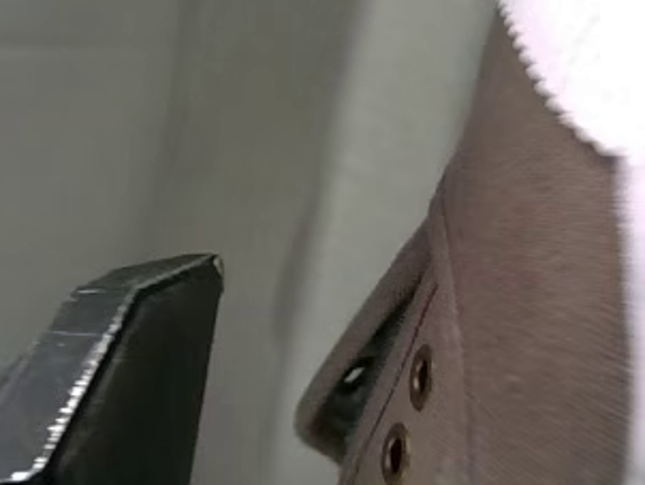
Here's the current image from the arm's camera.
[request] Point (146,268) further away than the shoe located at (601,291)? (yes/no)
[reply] Yes
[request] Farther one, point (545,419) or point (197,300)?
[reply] point (197,300)
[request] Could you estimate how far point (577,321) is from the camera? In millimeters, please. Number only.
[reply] 71
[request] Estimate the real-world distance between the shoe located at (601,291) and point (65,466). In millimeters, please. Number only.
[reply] 44
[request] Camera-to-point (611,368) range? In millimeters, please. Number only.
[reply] 69
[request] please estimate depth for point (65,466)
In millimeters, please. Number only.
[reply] 63
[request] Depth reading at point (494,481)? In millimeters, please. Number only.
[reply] 80
